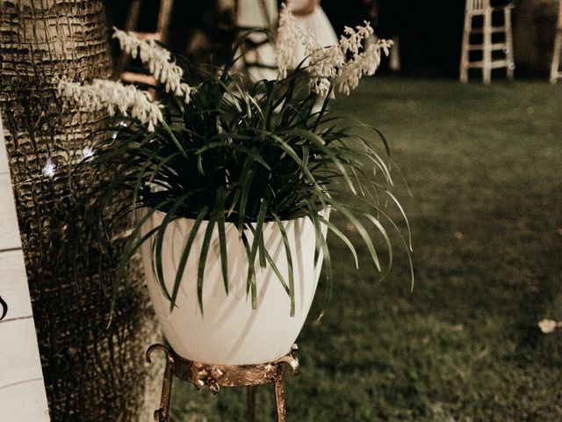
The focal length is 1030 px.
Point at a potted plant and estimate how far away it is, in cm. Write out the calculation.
Location: (237, 187)
Edge pixels: (198, 359), (284, 8)
Size in pixels = √((284 - 198)² + (359 - 8)²) = 361 px
Physical size ≈ 55.3 cm
Distance from the camera = focal length × physical size / size in pixels = 1030 × 55.3 / 361 = 157.8 cm
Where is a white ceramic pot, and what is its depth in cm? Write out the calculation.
Location: (233, 309)
Edge pixels: (152, 300), (315, 287)
Size in pixels = √((315 - 152)² + (300 - 287)²) = 164 px
Physical size ≈ 25.2 cm
Distance from the camera = focal length × physical size / size in pixels = 1030 × 25.2 / 164 = 158.3 cm
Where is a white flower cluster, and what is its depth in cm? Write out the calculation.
Location: (328, 57)
Edge pixels: (276, 45), (378, 65)
Size in pixels = √((378 - 276)² + (65 - 45)²) = 104 px
Physical size ≈ 15.8 cm
Distance from the camera = focal length × physical size / size in pixels = 1030 × 15.8 / 104 = 156.5 cm
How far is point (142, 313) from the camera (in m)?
1.974
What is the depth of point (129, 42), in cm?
141.7
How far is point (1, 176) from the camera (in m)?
1.503
